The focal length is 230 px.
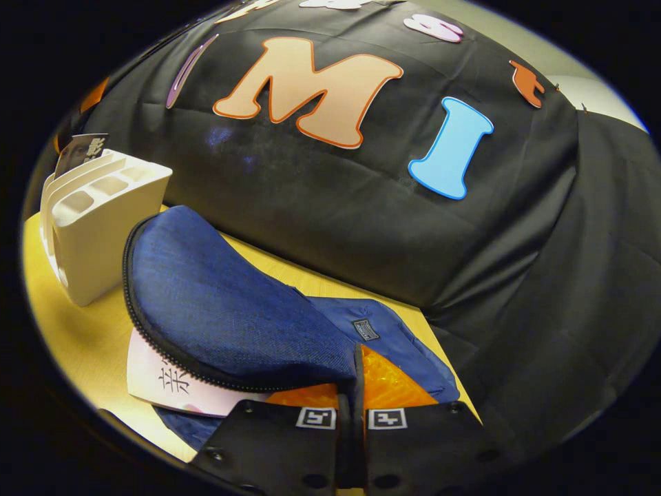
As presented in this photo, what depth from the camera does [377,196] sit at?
487 mm

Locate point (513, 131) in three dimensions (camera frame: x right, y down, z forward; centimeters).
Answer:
(51.4, -39.8, 38.5)

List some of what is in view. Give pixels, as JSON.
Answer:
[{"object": "schoolbag", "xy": [222, 310]}]

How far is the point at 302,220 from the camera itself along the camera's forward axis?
0.51 metres

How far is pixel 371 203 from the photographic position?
49.3cm

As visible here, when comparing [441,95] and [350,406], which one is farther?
[441,95]

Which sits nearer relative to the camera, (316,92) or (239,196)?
(316,92)

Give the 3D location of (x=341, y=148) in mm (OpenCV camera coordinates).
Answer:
(18, -251, 446)

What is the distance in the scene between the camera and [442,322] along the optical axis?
2.000 ft

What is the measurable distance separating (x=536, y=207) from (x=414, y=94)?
52.9 cm

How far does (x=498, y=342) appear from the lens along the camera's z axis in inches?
20.66

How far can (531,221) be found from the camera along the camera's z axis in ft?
1.53

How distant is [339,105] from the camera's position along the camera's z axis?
1.306ft

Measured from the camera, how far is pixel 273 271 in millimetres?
495

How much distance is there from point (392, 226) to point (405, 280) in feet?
0.56

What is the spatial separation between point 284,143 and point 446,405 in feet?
1.75

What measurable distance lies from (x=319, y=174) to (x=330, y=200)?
7.3cm

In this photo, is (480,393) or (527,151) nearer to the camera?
(527,151)
